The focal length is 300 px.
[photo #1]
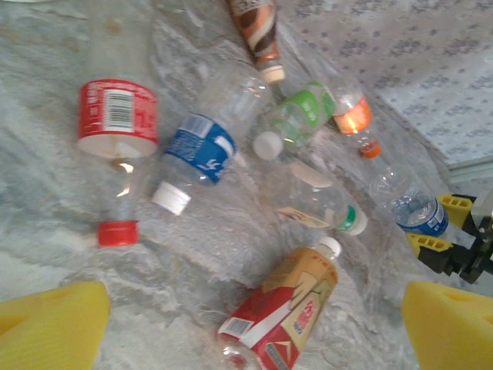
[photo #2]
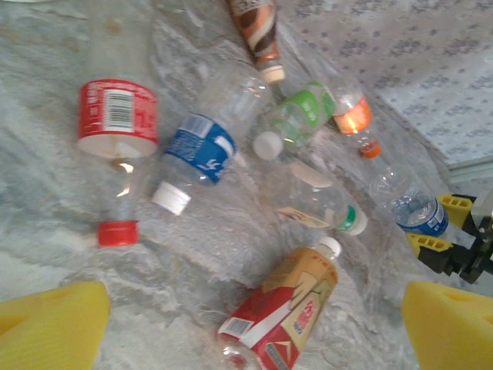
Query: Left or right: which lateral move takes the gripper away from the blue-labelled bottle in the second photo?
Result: left
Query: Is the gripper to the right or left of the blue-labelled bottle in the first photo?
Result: left
